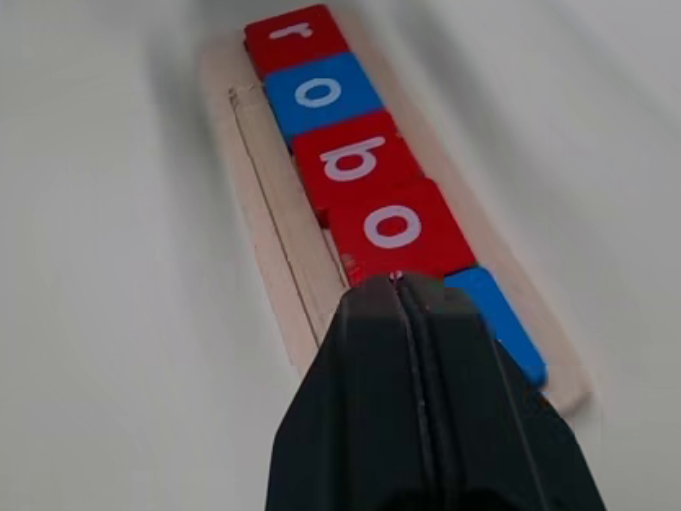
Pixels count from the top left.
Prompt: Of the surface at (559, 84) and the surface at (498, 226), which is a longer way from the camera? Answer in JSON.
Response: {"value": "surface at (559, 84)"}

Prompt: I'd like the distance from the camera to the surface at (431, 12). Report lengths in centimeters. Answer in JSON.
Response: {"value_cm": 23.3}

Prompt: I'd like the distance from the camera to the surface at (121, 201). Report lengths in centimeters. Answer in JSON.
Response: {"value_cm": 19.1}

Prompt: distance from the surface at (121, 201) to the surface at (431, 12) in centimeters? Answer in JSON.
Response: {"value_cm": 13.0}

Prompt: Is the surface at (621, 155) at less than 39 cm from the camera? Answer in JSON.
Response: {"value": true}

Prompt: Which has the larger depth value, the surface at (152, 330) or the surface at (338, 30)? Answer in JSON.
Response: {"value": "surface at (338, 30)"}

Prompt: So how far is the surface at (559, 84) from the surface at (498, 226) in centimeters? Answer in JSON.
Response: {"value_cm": 6.2}

